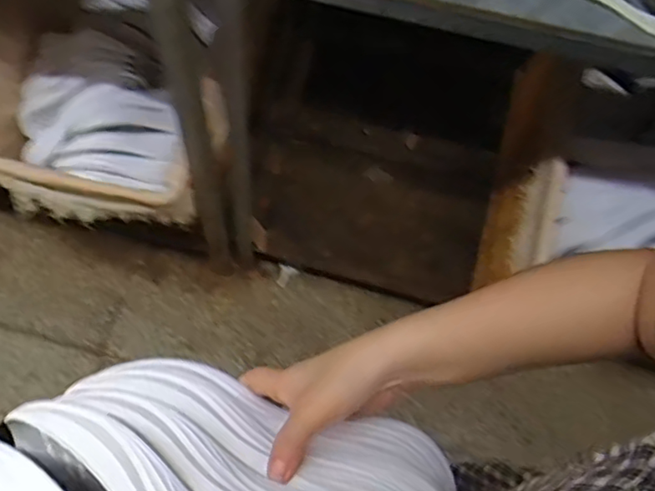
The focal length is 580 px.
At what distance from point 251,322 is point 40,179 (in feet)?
2.062

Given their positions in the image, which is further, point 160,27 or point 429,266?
point 429,266

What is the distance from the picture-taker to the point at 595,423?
138.5 centimetres

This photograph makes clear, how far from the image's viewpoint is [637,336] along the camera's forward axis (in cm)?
41.6

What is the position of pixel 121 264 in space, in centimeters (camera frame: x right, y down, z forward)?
(-53.1, 4.9, 146.8)

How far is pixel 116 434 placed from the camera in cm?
35.6

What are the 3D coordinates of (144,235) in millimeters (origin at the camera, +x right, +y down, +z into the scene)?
(-470, -25, 1468)

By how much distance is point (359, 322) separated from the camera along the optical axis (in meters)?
1.522

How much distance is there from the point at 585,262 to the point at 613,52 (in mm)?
355

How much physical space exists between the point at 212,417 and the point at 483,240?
3.702ft

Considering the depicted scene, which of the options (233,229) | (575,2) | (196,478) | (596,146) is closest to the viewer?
(196,478)

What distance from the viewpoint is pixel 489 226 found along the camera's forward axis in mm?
1380

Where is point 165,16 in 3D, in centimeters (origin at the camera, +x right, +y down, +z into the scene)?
(-20.3, -28.7, 70.7)

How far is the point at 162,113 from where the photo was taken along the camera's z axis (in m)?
1.110

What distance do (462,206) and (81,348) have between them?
98.6cm

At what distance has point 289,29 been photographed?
1.460 meters

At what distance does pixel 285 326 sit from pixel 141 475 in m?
1.130

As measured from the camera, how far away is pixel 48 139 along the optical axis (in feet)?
3.855

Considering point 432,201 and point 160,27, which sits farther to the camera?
point 432,201

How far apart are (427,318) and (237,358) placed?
3.361 ft

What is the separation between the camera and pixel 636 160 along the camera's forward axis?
108.3 centimetres

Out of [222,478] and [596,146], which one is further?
[596,146]

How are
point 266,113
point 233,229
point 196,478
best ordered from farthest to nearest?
point 266,113 → point 233,229 → point 196,478
